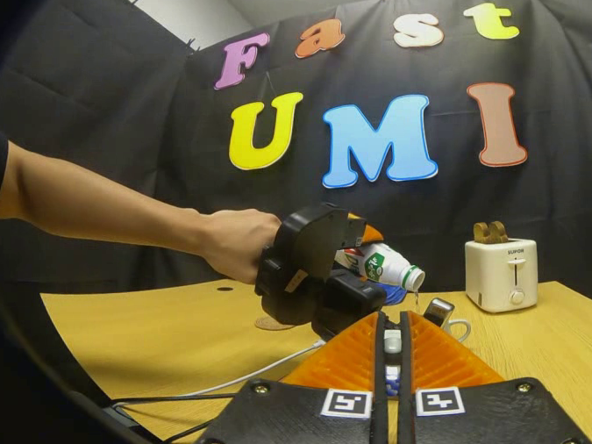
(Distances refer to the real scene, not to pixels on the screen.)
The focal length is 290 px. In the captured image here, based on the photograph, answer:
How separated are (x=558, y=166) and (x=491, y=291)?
491mm

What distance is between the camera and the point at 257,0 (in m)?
1.653

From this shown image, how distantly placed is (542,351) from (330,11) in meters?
1.636

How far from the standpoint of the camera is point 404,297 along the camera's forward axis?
0.679m

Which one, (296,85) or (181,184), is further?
(181,184)

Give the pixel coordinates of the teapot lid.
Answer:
(393, 340)

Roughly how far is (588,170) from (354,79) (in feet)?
2.781

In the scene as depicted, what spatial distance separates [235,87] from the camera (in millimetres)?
1108

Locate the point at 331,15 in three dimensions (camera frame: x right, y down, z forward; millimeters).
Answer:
(74, -1140, 1020)

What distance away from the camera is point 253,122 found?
39.31 inches

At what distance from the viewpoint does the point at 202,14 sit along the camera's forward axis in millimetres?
1484

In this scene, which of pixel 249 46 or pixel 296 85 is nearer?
pixel 296 85

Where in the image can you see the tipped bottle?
(390, 264)

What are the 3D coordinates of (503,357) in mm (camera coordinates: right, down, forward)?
(253, 223, 257)

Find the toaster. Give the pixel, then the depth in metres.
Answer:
(500, 275), 0.413 metres

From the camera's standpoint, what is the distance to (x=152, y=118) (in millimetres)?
1082

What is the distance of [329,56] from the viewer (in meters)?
0.934

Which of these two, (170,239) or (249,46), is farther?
(249,46)

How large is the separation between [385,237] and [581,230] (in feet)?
1.902

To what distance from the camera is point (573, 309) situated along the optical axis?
0.975ft

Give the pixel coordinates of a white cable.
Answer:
(258, 372)
